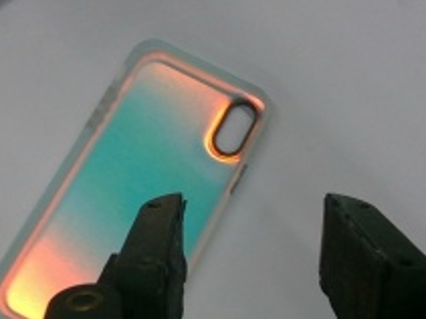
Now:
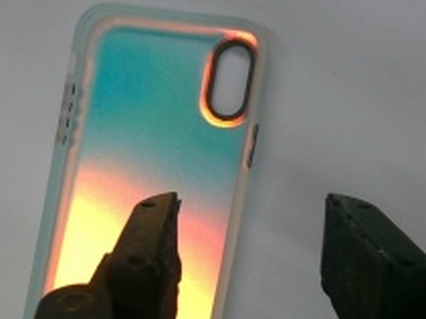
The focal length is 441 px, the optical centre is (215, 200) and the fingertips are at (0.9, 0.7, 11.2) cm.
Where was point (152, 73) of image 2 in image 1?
[176, 103]
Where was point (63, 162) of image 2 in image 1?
[83, 145]
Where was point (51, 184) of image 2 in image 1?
[65, 163]
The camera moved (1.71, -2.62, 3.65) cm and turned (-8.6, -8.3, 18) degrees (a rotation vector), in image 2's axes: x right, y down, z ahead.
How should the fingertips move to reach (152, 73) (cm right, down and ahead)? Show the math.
Match in image 1: (176, 103)
Lens distortion: small
Without the rotation = (176, 103) rotated by (8.6, 8.3, -18) degrees = (199, 40)
Parallax in x = 199 − 152 = 47 px
Pixels from centre = 199 − 215 = -16 px
Depth = (focal length × move right − pixels from centre × move ahead) ÷ parallax = (441 × 1.71 − (-16) × 3.65) ÷ 47 = (754.11 − (-58.4)) ÷ 47 = 812.51 ÷ 47 = 17.3 cm
Right of the camera = (x − centre x) × depth ÷ focal length = (152 − 215) × 17.3 ÷ 441 = -2.5 cm
Down from the camera = (y − centre y) × depth ÷ focal length = (73 − 200) × 17.3 ÷ 441 = -5.0 cm
Offset = (right, down, depth) − fingertips = (-2.5, -5.0, 17.3) − (0.9, 0.7, 11.2) = (-3.4, -5.7, 6.1) cm
Would closing now pinch that exact spot? no
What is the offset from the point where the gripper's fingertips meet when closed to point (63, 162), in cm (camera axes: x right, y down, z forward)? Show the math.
Match in image 1: (83, 145)
Lens distortion: small
Without the rotation = (83, 145) rotated by (8.6, 8.3, -18) degrees = (127, 114)
Parallax in x = 127 − 63 = 64 px
Pixels from centre = 127 − 215 = -88 px
Depth = (focal length × move right − pixels from centre × move ahead) ÷ parallax = (441 × 1.71 − (-88) × 3.65) ÷ 64 = (754.11 − (-321.2)) ÷ 64 = 1075.31 ÷ 64 = 16.8 cm
Right of the camera = (x − centre x) × depth ÷ focal length = (63 − 215) × 16.8 ÷ 441 = -5.8 cm
Down from the camera = (y − centre y) × depth ÷ focal length = (162 − 200) × 16.8 ÷ 441 = -1.4 cm
Offset = (right, down, depth) − fingertips = (-5.8, -1.4, 16.8) − (0.9, 0.7, 11.2) = (-6.7, -2.1, 5.6) cm
Would closing now pinch that exact spot? no
